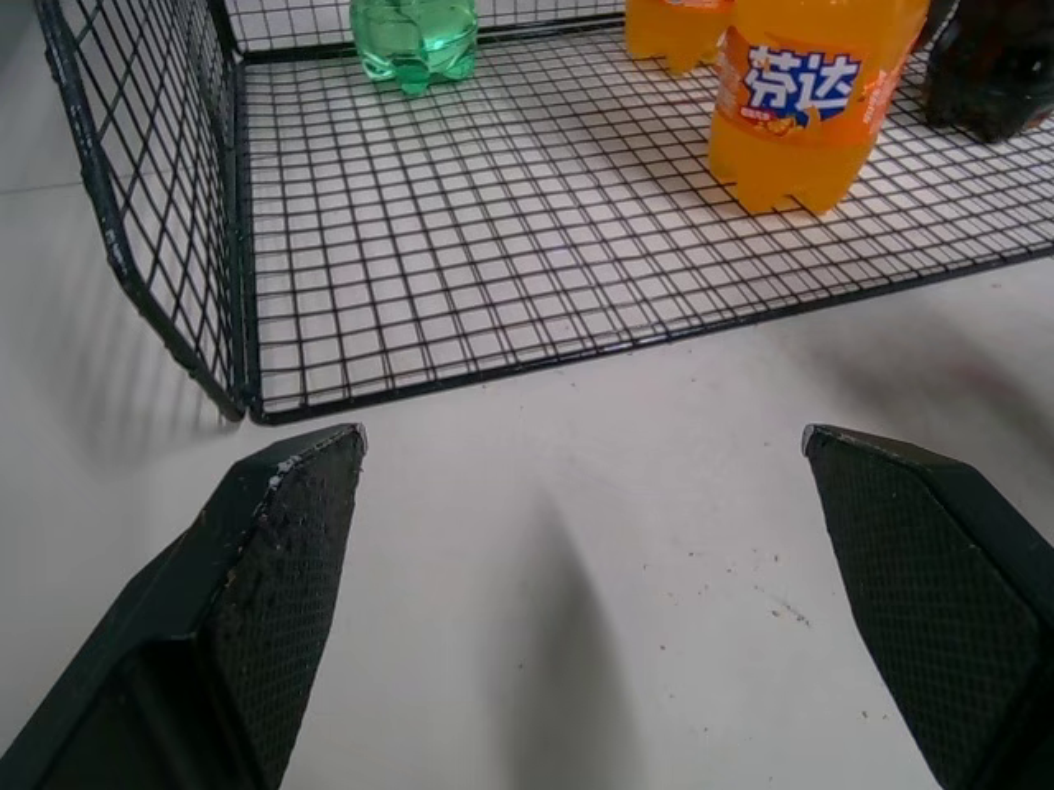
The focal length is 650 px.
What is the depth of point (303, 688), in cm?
7.7
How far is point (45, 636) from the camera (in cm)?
14.1
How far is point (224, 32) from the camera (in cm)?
33.0
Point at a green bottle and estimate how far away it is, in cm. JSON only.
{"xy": [415, 41], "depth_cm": 30.2}
